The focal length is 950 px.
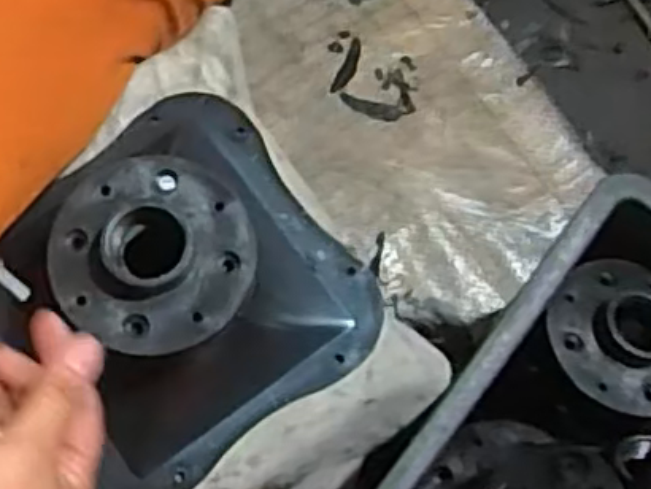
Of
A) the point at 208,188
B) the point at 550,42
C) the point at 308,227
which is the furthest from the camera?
the point at 550,42

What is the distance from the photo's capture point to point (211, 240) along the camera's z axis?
0.44 metres

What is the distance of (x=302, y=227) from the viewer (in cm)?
51.8

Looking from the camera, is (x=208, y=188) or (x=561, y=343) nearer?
(x=208, y=188)

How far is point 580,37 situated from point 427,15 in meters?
0.14

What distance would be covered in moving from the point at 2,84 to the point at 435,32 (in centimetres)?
48.2

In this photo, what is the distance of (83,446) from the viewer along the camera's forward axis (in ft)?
1.31

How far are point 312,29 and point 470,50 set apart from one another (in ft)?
0.46

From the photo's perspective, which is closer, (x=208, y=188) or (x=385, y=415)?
(x=208, y=188)

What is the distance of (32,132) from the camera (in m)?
0.47

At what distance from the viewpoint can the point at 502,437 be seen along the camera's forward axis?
1.797 ft

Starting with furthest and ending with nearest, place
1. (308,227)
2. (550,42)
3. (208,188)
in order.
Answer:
(550,42) > (308,227) > (208,188)

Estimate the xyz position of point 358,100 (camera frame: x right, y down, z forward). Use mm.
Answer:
(27, -123, 824)

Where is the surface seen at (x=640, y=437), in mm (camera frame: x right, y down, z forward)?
(184, 114, 569)

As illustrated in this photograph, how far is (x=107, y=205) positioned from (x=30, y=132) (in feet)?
0.22

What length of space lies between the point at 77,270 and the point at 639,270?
1.100 feet

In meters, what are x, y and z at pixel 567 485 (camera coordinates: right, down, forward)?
(0.126, 0.126, 0.504)

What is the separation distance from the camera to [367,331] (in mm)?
507

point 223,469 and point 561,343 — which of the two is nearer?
point 223,469

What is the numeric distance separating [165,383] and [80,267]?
0.08 metres

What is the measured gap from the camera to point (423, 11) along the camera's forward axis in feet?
2.81

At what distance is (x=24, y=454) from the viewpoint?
1.176 ft

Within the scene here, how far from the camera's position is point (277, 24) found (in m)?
0.85
